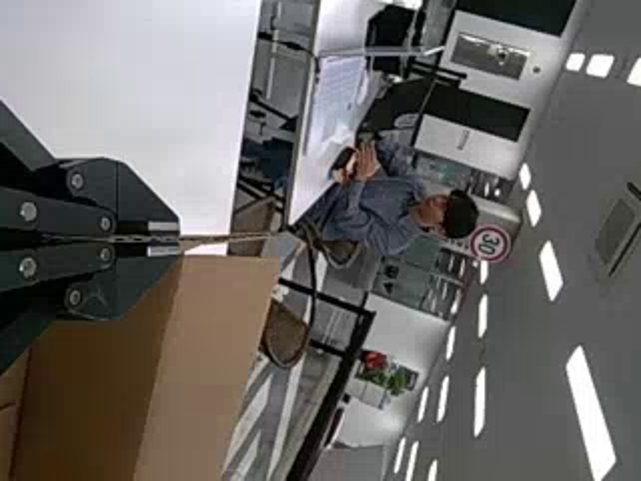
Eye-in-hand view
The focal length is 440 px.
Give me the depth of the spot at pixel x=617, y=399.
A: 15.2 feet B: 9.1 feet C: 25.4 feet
B
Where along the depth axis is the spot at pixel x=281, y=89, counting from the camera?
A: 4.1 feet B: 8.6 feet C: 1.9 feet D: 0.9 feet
B
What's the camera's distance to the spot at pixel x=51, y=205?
0.4 feet.
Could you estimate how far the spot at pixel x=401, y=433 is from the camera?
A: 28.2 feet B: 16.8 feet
A
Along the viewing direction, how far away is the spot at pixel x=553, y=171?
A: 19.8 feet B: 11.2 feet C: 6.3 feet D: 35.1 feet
A
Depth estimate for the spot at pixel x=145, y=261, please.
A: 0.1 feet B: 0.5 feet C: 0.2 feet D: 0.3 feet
B
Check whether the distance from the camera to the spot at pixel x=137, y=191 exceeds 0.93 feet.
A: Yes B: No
B
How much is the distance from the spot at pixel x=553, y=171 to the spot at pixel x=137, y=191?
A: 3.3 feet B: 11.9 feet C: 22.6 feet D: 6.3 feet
C
